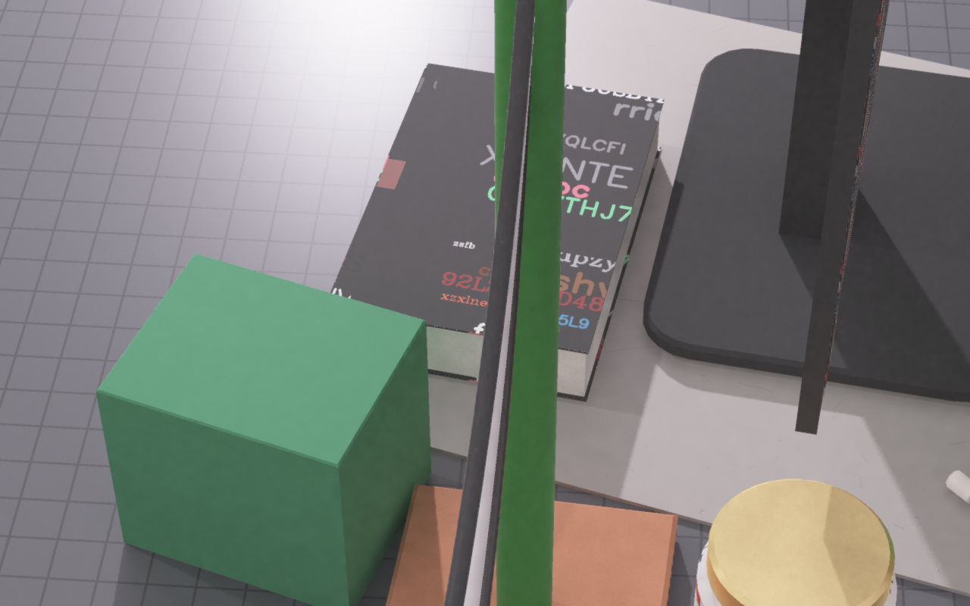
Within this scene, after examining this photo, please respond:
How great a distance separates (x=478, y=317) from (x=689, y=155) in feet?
0.554

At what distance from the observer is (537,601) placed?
90.3 centimetres

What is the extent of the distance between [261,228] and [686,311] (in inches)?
8.34

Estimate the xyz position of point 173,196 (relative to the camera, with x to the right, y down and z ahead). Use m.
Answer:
(-0.153, -0.052, 1.123)

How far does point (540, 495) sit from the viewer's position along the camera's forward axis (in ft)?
2.812

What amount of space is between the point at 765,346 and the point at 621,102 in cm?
15.7

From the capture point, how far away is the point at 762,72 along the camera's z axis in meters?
1.169

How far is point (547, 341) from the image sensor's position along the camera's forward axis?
0.800 m

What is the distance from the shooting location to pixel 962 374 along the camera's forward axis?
1.020 m

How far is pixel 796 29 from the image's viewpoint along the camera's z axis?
1.213 metres

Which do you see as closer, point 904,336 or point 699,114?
point 904,336

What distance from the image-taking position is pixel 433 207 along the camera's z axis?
106.6 cm

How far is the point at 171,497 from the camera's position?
933 millimetres

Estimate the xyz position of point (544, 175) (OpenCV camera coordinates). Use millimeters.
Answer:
(19, -41, 743)

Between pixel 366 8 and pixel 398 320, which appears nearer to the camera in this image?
pixel 398 320

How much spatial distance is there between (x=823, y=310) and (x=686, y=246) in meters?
0.285

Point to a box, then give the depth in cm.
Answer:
[268, 431], 88.7 cm

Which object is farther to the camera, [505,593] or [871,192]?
[871,192]
